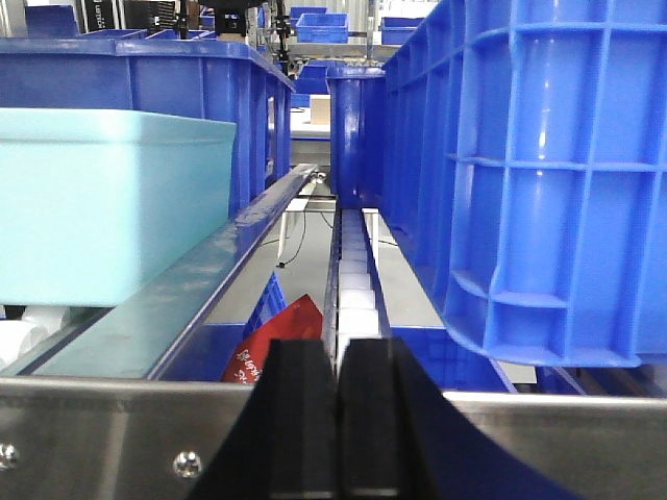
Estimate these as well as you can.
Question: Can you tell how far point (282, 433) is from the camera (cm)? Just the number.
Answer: 7.9

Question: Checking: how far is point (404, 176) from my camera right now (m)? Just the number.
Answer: 0.459

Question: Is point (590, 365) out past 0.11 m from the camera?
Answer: Yes.

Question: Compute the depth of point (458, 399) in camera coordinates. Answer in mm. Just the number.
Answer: 173

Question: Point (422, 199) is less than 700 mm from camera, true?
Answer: Yes.

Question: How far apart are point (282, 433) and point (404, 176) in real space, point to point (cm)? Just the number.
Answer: 39.6

